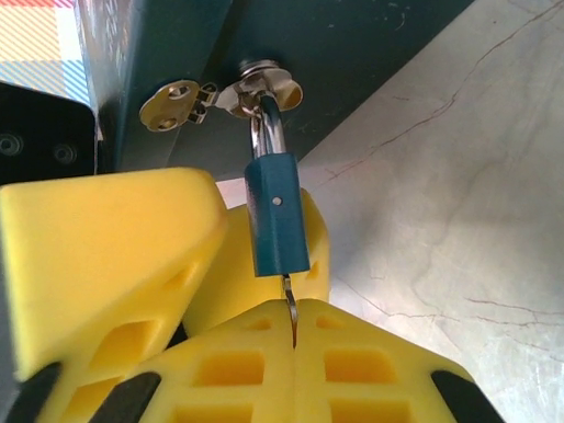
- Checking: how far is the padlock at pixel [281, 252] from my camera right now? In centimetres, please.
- about 8.3 centimetres
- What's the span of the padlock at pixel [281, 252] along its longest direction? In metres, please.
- about 0.039 metres
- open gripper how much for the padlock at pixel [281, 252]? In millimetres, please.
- about 11 millimetres
